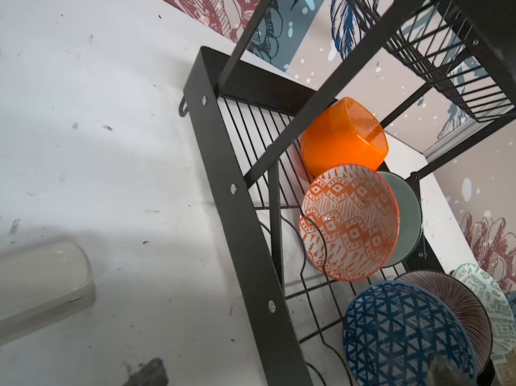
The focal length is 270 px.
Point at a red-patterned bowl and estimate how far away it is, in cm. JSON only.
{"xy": [350, 204], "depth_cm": 33.2}
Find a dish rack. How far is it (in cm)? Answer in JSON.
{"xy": [500, 23], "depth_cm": 10.3}
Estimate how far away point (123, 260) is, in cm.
20.6
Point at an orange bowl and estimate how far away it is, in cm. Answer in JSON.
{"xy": [344, 137], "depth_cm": 33.6}
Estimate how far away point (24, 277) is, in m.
0.136
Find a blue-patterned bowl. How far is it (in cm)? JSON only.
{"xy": [401, 323], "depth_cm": 25.3}
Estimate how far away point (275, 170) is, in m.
0.202
